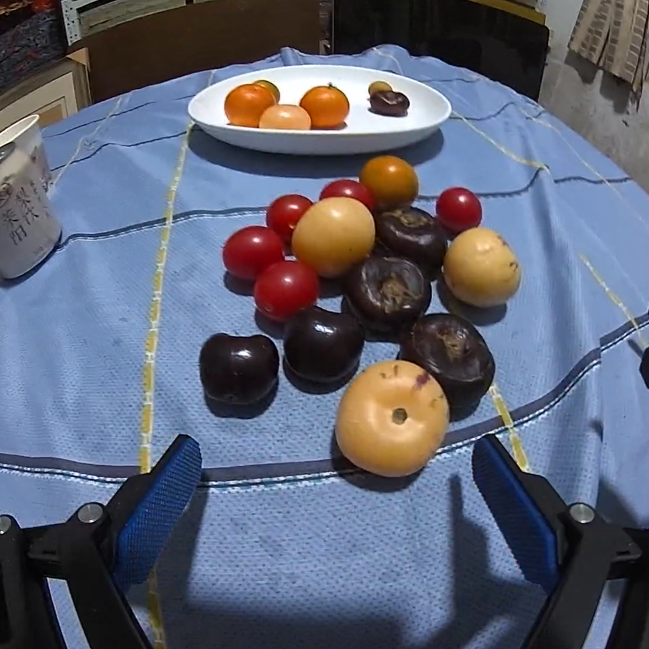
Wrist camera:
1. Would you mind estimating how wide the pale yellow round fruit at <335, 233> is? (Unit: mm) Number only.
36
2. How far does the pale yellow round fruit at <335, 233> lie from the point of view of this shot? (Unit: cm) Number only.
15.9
